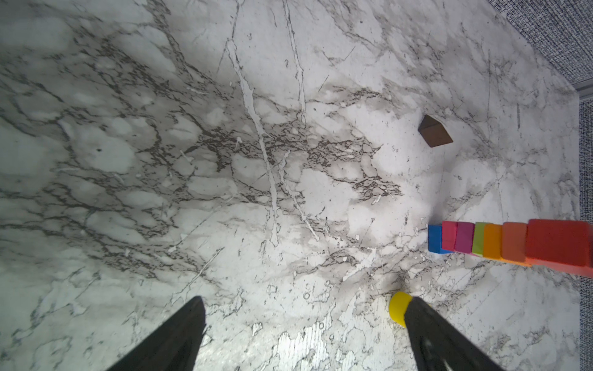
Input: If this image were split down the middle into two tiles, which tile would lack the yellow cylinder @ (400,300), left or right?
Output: left
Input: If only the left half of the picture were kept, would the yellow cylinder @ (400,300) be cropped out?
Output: yes
